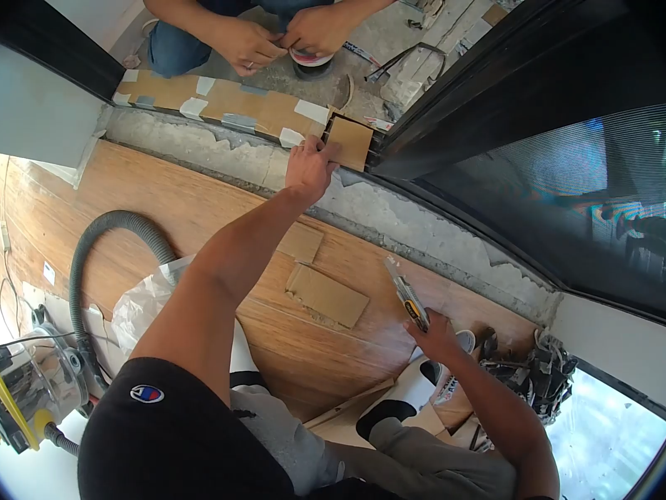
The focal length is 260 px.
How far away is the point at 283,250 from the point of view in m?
0.49

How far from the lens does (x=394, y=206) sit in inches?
22.18

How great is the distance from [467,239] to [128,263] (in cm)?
83.7

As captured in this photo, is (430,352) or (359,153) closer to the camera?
(430,352)

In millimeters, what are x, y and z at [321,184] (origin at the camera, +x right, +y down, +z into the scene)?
(-19, -113, 434)

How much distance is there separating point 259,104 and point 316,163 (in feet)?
0.68

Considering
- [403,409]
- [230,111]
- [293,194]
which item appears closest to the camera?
[293,194]

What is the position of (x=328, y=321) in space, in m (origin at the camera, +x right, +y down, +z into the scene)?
(-0.010, 0.148, 0.517)

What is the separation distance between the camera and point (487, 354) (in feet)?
1.86

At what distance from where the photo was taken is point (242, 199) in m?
0.47

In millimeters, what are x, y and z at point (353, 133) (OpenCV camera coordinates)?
(44, -240, 488)

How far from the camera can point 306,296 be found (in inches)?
19.97

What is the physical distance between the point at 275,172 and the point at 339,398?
546mm

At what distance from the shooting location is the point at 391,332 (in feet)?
1.80

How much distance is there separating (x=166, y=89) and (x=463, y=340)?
933mm

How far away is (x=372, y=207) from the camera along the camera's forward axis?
21.92 inches

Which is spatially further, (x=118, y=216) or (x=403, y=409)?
(x=403, y=409)

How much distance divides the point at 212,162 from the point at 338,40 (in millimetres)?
370

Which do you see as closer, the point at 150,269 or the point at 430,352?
the point at 430,352

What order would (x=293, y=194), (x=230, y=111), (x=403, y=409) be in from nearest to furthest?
(x=293, y=194) → (x=230, y=111) → (x=403, y=409)

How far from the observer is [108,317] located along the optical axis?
17.77 inches

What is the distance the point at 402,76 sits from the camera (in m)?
0.53

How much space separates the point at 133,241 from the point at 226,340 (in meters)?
0.47
